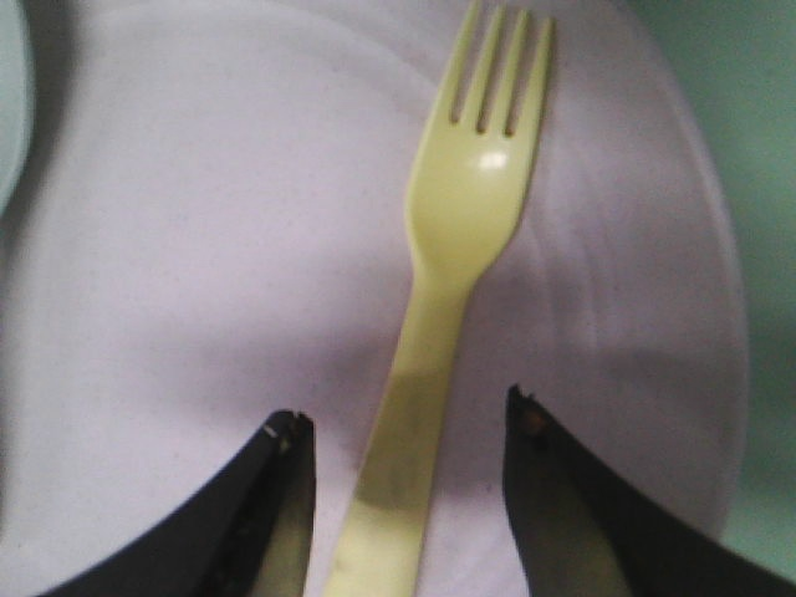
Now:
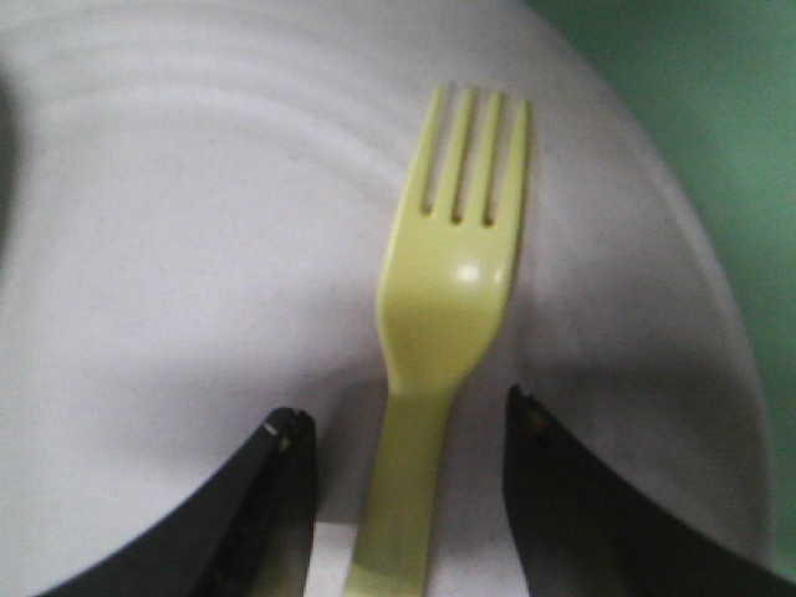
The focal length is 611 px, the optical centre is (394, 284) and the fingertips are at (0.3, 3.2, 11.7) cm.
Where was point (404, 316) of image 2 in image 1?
[430, 215]
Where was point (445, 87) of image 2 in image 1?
[477, 7]
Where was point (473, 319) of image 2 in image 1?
[492, 218]
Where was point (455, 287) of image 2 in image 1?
[476, 191]
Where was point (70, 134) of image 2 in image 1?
[128, 36]
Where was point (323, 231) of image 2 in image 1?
[359, 139]
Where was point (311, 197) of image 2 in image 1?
[349, 106]
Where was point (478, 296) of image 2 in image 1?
[498, 197]
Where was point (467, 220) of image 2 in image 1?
[490, 131]
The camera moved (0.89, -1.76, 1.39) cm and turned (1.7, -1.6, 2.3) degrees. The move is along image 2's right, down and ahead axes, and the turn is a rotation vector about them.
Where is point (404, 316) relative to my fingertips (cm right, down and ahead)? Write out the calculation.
Same point in image 1: (430, 215)
Lens distortion: small
With the camera's turn undone = (430, 215) rotated by (-1.7, 1.6, -2.3) degrees = (445, 231)
Shift in y = 231 − 316 = -85 px
Pixels from centre = 231 − 284 = -53 px
Depth = (focal length × move down − pixels from centre × move ahead) / shift = (611 × (-1.76) − (-53) × 1.39) / (-85) = (-1075.36 − (-73.67)) / (-85) = -1001.69 / (-85) = 11.8 cm
Right of the camera = (x − centre x) × depth / focal length = (404 − 394) × 11.8 / 611 = 0.2 cm
Down from the camera = (y − centre y) × depth / focal length = (316 − 284) × 11.8 / 611 = 0.6 cm
Offset = (right, down, depth) − fingertips = (0.2, 0.6, 11.8) − (0.3, 3.2, 11.7) = (-0.1, -2.6, 0.1) cm
If I closed now, would that point be between the fingertips? no
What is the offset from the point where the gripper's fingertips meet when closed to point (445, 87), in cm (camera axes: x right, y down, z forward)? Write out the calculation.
Same point in image 1: (477, 7)
Lens distortion: small
With the camera's turn undone = (477, 7) rotated by (-1.7, 1.6, -2.3) degrees = (483, 24)
Shift in y = 24 − 87 = -63 px
Pixels from centre = 24 − 284 = -260 px
Depth = (focal length × move down − pixels from centre × move ahead) / shift = (611 × (-1.76) − (-260) × 1.39) / (-63) = (-1075.36 − (-361.4)) / (-63) = -713.96 / (-63) = 11.3 cm
Right of the camera = (x − centre x) × depth / focal length = (445 − 394) × 11.3 / 611 = 0.9 cm
Down from the camera = (y − centre y) × depth / focal length = (87 − 284) × 11.3 / 611 = -3.6 cm
Offset = (right, down, depth) − fingertips = (0.9, -3.6, 11.3) − (0.3, 3.2, 11.7) = (0.6, -6.8, -0.4) cm
If I closed now, would that point be between the fingertips? no
